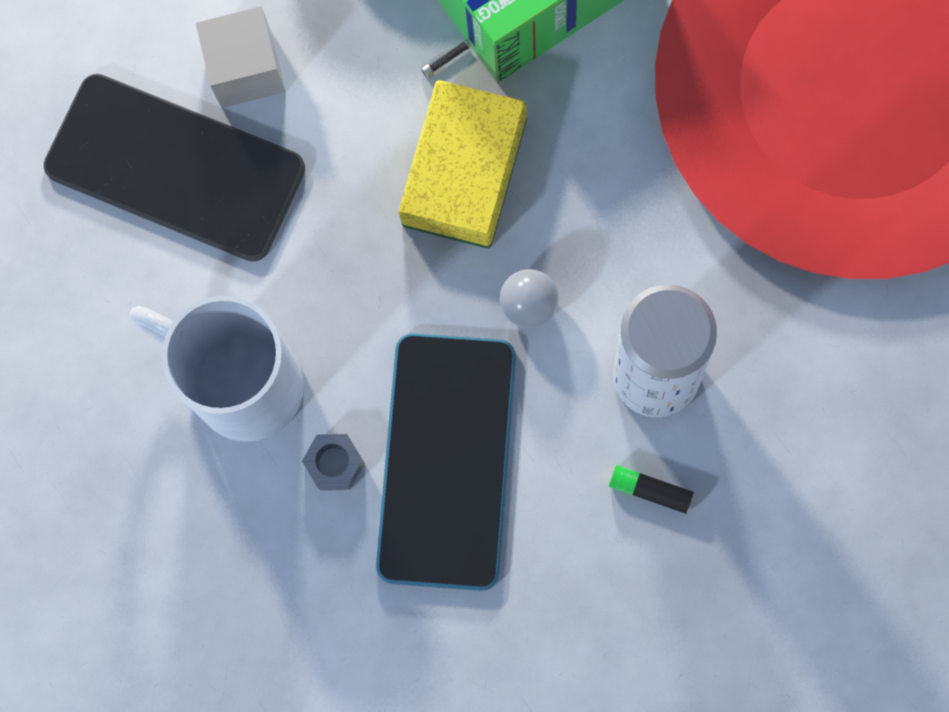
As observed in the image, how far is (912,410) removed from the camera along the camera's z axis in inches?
46.45

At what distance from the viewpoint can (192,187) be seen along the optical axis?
1218mm

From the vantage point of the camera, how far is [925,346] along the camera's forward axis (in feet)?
3.896

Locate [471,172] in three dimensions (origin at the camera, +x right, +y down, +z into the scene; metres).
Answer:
(-0.002, -0.113, 1.189)

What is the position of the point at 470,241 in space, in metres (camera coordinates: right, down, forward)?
(-0.003, -0.071, 1.206)

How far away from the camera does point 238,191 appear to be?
3.990ft

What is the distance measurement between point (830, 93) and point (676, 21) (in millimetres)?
107

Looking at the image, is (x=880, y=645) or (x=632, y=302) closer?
(x=632, y=302)

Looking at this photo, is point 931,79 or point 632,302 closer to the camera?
point 632,302

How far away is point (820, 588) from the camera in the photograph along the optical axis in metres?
1.160

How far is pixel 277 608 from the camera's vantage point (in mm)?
1170

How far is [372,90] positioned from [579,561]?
0.328 metres

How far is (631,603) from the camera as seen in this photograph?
1.163 metres

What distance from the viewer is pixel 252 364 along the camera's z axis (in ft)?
3.929

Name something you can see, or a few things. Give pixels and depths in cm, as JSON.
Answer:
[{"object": "ball", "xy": [529, 298], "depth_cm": 116.6}, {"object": "bolt", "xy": [443, 60], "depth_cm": 123.0}]

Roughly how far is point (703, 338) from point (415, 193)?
227 millimetres

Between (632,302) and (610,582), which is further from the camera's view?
(610,582)

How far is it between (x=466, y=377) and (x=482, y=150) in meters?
0.141
